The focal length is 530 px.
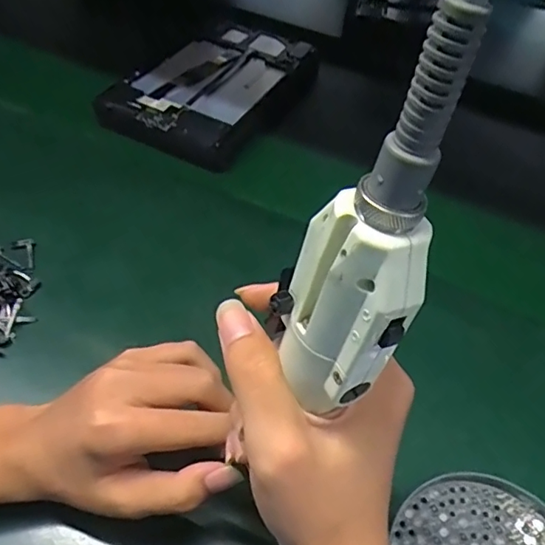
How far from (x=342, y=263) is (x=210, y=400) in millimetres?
146

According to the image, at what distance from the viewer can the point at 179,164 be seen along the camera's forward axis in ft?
1.689

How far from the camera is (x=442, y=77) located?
0.402 ft

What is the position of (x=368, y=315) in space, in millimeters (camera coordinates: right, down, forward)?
(28, 13, 157)

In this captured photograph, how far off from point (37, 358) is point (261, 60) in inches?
16.83

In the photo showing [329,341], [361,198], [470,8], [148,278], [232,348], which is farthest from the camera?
[148,278]

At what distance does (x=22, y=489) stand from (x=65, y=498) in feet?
0.088

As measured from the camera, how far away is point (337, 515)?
19.7 cm

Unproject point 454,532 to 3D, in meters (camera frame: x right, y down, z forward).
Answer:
(0.104, 0.148, 0.303)

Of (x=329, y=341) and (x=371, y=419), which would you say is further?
(x=371, y=419)

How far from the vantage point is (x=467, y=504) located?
0.314 metres

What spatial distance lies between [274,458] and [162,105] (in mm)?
451

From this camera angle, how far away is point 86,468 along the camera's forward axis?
265 millimetres

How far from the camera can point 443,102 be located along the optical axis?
125 mm

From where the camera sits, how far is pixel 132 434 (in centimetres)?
25.3

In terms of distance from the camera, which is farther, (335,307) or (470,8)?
(335,307)

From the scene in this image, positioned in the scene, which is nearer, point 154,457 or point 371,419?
point 371,419

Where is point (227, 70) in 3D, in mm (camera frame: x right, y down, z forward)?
(-50, -226, 595)

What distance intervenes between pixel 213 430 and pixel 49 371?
0.187 m

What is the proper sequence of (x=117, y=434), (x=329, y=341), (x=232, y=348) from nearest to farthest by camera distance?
(x=329, y=341) < (x=232, y=348) < (x=117, y=434)

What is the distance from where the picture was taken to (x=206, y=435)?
0.260 m

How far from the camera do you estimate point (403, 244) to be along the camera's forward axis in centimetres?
14.7

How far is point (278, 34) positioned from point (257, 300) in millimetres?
525
